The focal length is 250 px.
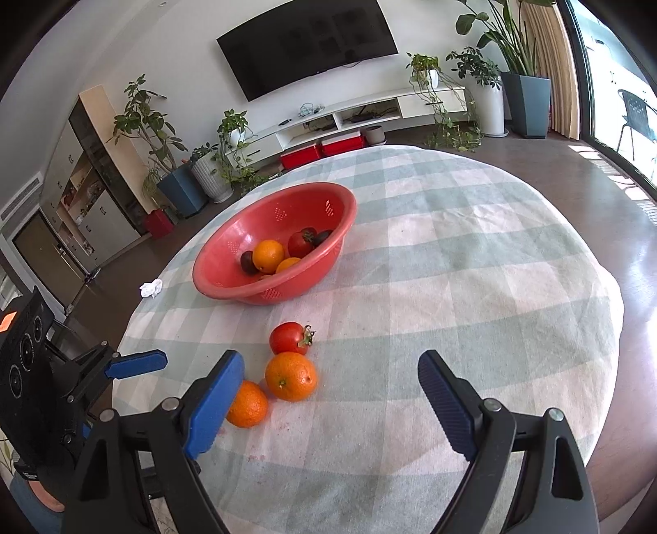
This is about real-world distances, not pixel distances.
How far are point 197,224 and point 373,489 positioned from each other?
7.991 ft

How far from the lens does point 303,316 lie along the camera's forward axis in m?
0.236

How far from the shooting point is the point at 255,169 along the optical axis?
6.763ft

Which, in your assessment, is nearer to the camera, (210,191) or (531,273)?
(531,273)

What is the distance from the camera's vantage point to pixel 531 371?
0.125 m

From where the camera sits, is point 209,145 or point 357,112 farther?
point 209,145

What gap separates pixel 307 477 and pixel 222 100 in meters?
2.575

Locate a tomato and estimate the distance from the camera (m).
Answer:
(288, 337), 0.193 m

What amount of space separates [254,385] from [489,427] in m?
0.164

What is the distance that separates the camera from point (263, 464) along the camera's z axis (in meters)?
0.149

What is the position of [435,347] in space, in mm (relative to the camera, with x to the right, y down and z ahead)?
(78, 45, 170)

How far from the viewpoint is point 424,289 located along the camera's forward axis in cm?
20.7

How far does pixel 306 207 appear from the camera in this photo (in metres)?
0.319

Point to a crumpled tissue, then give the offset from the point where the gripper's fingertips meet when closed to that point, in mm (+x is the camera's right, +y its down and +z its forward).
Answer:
[151,288], offset (-324, -32, 245)

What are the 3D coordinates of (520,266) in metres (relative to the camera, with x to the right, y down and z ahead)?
(0.173, -0.017, 0.181)

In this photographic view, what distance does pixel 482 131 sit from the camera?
4.593 ft

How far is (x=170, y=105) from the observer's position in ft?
5.428

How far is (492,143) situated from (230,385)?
203.5 centimetres

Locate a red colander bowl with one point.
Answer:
[267, 294]

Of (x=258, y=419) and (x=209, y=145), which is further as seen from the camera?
(x=209, y=145)
